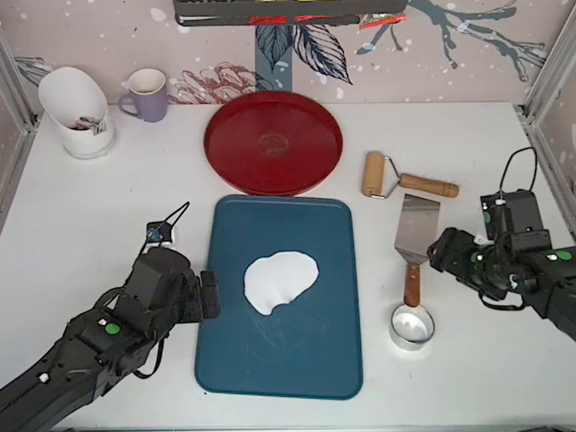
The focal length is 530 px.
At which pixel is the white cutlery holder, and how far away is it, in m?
(75, 98), 1.099 m
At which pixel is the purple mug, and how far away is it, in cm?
(146, 97), 116.4 cm
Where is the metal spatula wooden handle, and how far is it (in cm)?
(411, 292), 85.7 cm
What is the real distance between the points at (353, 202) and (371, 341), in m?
0.286
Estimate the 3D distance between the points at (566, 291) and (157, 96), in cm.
84.9
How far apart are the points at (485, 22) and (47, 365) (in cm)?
105.2
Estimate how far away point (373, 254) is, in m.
0.995
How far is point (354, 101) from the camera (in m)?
1.256
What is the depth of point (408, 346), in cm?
88.2
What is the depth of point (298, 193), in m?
1.087
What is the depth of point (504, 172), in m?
0.665
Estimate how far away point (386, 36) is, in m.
1.163
